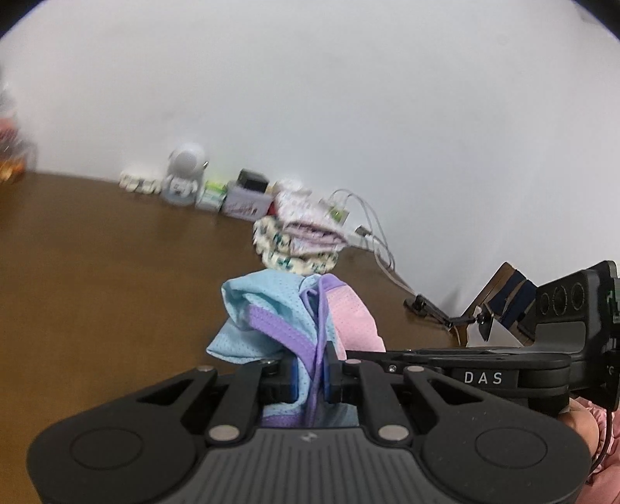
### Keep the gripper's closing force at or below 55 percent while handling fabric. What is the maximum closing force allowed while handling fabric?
55 percent

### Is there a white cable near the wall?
Yes, a white cable is near the wall.

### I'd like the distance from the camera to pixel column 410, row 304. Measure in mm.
570 millimeters, roughly.

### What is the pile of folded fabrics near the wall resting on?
The brown tabletop

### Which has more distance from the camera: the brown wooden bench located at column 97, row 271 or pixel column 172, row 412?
It's the brown wooden bench located at column 97, row 271.

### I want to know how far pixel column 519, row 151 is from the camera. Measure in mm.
776 millimeters, roughly.

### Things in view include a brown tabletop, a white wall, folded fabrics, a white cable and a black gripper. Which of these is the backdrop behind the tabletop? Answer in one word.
Wall

